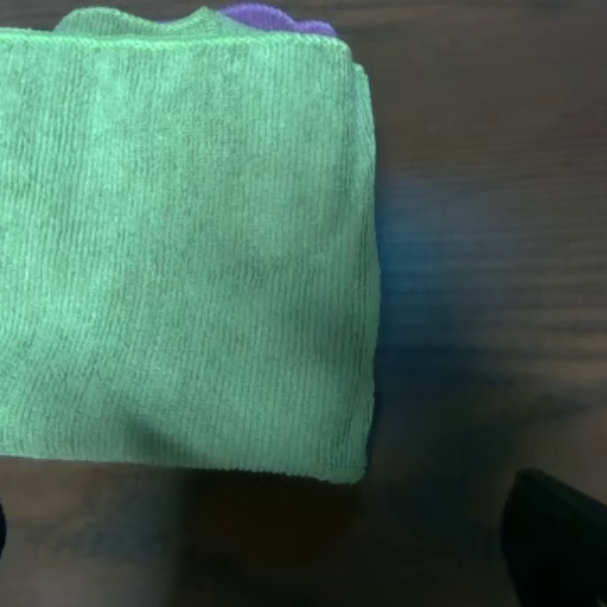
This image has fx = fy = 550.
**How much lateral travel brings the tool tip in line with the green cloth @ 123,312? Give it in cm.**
Left 3.3 cm.

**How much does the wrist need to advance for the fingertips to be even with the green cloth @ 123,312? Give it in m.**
Around 0.069 m.

